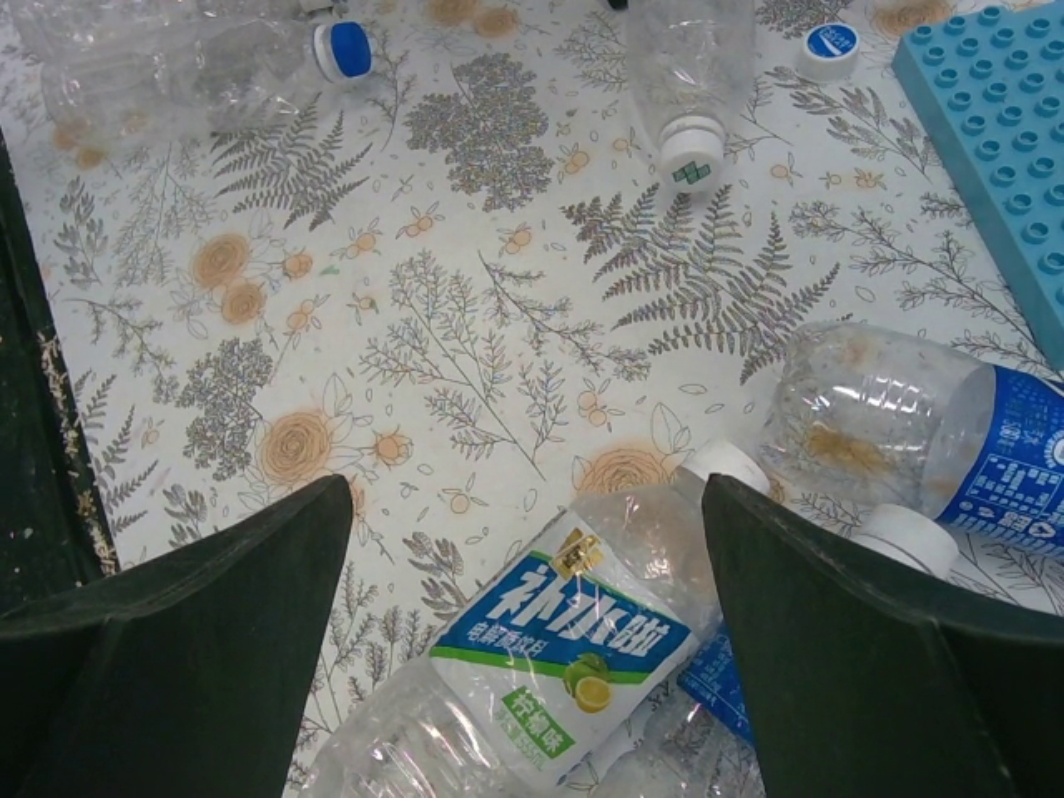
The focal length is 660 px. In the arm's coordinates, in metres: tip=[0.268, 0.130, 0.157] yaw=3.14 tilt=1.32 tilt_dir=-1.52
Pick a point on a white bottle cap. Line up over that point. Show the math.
White bottle cap: at (828, 50)
Going straight down, the gripper lands at: (576, 561)
Offset right in the image ≈ 0.138 m
Offset up in the image ≈ 0.273 m
Image right, in the arm's axes = (cos(yaw), sin(yaw)) = (cos(3.14), sin(3.14)) = (-1.000, 0.002)
Image up, in the arm's axes = (-sin(yaw), cos(yaw)) = (-0.002, -1.000)
Move = offset right * image right + offset up * image up = 0.138 * (-1.000, 0.002) + 0.273 * (-0.002, -1.000) = (-0.139, -0.273) m
Target = tip + move = (0.268, 0.130) + (-0.139, -0.273) = (0.129, -0.143) m
Distance to move = sqrt((-0.139)^2 + (-0.273)^2) = 0.306 m
Lined up to begin with (within 0.02 m)? 0.306 >= 0.02, so no
